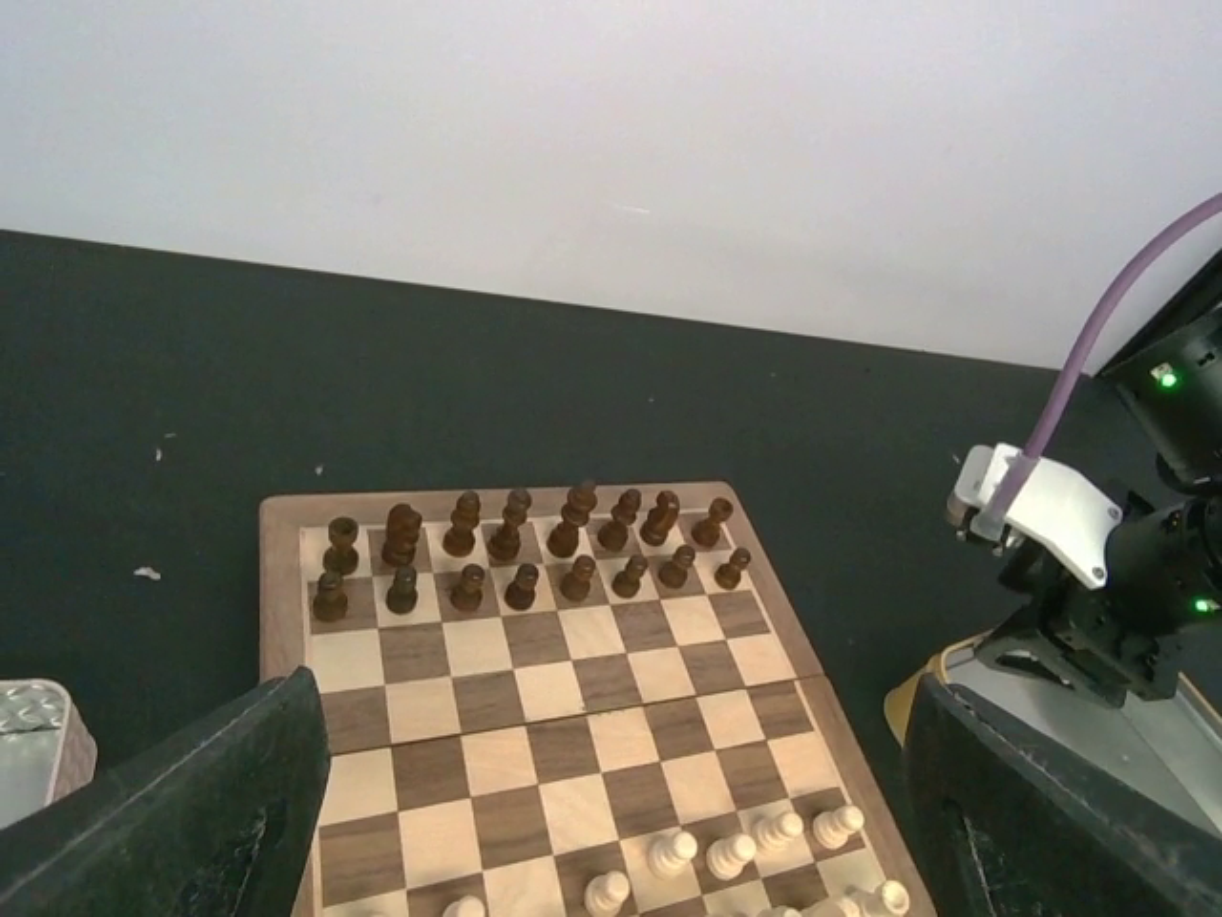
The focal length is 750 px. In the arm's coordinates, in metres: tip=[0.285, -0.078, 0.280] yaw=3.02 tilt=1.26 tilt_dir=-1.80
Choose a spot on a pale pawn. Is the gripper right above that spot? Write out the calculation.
Pale pawn: at (673, 851)
Where the gripper would land: below the picture
Gap right in the picture: about 0.094 m
Gap up in the picture: about 0.066 m
Picture right, in the arm's axes = (cos(yaw), sin(yaw)) = (cos(3.02), sin(3.02)) = (-0.993, 0.121)
Picture up, in the arm's axes = (-sin(yaw), cos(yaw)) = (-0.121, -0.993)
Move = gap right * picture right + gap up * picture up = 0.094 * (-0.993, 0.121) + 0.066 * (-0.121, -0.993) = (-0.101, -0.054) m
New position = tip + move = (0.285, -0.078) + (-0.101, -0.054) = (0.184, -0.132) m
Distance to move = sqrt((-0.101)^2 + (-0.054)^2) = 0.115 m
Lined up (within 0.02 m)? 0.115 >= 0.02, so no
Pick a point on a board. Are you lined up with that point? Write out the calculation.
Board: at (516, 749)
Where the gripper would land: below the picture
Gap right in the picture: about 0.026 m
Gap up in the picture: about 0.108 m
Picture right, in the arm's axes = (cos(yaw), sin(yaw)) = (cos(3.02), sin(3.02)) = (-0.993, 0.121)
Picture up, in the arm's axes = (-sin(yaw), cos(yaw)) = (-0.121, -0.993)
Move = gap right * picture right + gap up * picture up = 0.026 * (-0.993, 0.121) + 0.108 * (-0.121, -0.993) = (-0.039, -0.104) m
New position = tip + move = (0.285, -0.078) + (-0.039, -0.104) = (0.246, -0.182) m
Distance to move = sqrt((-0.039)^2 + (-0.104)^2) = 0.111 m
Lined up (within 0.02 m)? 0.111 >= 0.02, so no
